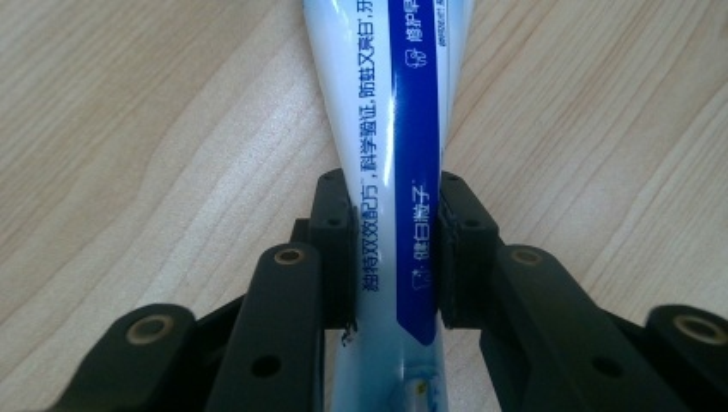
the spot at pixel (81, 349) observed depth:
4.5 in
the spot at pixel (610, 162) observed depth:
5.3 in
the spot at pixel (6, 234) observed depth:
4.4 in
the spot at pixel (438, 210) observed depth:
3.6 in
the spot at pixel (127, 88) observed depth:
4.6 in
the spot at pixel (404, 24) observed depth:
3.4 in
